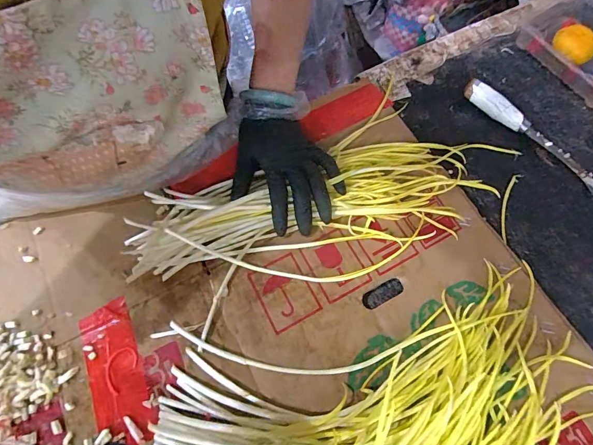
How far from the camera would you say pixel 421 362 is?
12.88 inches

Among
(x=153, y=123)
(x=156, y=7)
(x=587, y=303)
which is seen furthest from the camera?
(x=587, y=303)

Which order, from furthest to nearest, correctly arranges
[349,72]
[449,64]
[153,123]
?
[349,72]
[449,64]
[153,123]

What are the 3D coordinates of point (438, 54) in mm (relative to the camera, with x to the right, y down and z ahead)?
(209, -244, 510)

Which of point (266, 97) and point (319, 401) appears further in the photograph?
point (266, 97)

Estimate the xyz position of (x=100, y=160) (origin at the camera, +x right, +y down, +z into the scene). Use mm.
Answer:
(-153, -49, 312)

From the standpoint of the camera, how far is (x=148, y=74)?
240 millimetres

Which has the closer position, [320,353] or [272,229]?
[320,353]

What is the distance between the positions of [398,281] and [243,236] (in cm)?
17.3

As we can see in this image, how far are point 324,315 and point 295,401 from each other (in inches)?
3.18

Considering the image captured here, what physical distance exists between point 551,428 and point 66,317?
445 mm

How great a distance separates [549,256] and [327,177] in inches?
10.46

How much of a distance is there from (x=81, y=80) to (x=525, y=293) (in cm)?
41.2

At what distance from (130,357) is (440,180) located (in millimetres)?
358

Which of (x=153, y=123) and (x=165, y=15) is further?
(x=153, y=123)

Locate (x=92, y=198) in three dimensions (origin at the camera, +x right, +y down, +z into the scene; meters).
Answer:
(-0.211, -0.025, 0.414)

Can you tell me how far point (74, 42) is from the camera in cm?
21.5

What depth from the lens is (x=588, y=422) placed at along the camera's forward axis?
0.975 feet

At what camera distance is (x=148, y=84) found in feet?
0.802

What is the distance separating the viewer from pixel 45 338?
375mm

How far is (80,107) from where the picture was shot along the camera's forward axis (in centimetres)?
23.6

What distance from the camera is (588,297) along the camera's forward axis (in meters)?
0.356

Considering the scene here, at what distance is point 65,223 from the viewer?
423 mm
